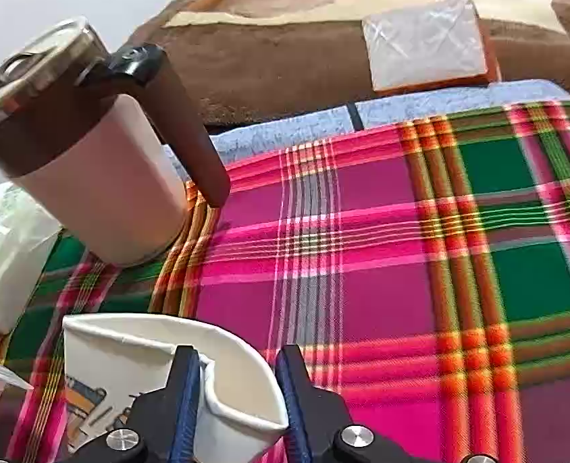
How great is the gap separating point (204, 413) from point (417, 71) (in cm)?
26.0

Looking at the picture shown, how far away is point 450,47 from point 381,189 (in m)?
0.131

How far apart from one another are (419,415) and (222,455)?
0.260 feet

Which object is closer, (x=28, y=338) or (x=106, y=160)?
(x=106, y=160)

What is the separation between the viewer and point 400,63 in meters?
0.276

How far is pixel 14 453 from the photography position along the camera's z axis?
16.5 centimetres

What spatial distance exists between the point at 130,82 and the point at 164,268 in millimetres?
109

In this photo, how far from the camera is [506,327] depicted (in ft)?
0.480

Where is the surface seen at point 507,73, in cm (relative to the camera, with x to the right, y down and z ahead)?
(21.4, -15.0, 33.5)

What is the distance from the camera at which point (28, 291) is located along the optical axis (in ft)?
0.810

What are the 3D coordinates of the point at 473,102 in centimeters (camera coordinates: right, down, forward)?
(11.7, -7.9, 22.9)

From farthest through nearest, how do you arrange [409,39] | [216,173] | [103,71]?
[409,39] > [216,173] > [103,71]

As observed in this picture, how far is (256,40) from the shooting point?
0.529 m

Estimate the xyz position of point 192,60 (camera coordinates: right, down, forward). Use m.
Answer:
(-0.120, -0.237, 0.531)

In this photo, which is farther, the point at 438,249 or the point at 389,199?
the point at 389,199

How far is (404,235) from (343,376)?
73 mm

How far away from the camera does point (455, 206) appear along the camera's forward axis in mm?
193

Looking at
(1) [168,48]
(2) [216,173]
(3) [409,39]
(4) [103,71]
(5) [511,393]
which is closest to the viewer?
(5) [511,393]

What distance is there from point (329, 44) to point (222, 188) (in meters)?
0.348

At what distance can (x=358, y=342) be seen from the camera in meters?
0.163

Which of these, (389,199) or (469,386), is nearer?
(469,386)

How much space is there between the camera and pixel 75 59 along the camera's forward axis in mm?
156

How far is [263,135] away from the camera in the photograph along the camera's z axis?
275mm
